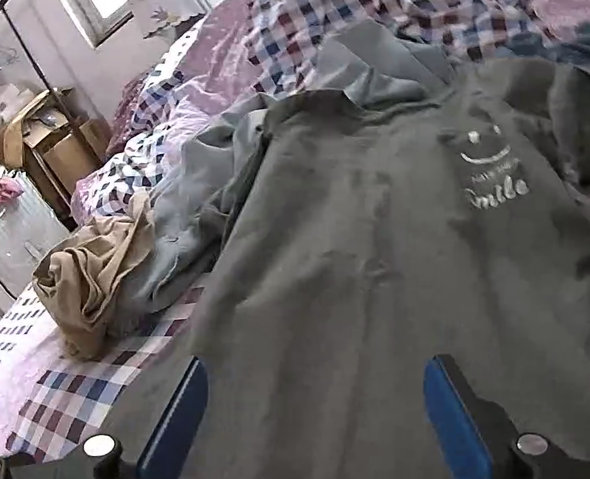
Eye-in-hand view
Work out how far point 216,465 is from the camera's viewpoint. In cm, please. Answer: 21.6 centimetres.
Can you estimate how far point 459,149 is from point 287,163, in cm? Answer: 16.3 centimetres.
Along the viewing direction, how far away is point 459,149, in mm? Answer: 334 millimetres.
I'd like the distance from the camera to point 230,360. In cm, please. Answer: 26.7 centimetres.
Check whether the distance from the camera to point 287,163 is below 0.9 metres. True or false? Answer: True.
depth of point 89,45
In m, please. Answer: 1.418 metres.
